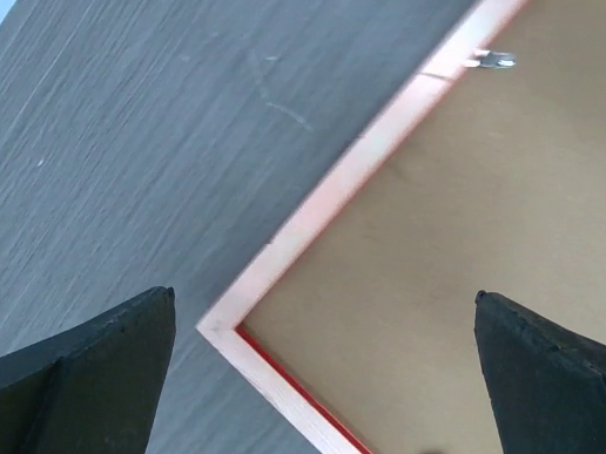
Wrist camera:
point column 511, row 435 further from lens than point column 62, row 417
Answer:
Yes.
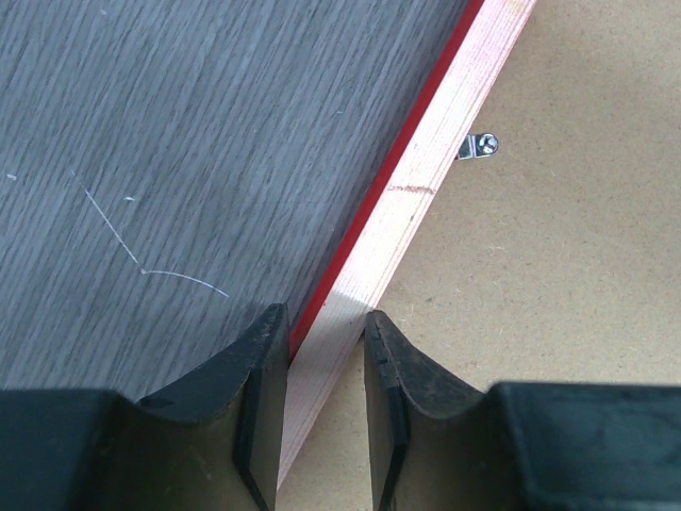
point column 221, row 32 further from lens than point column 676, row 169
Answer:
No.
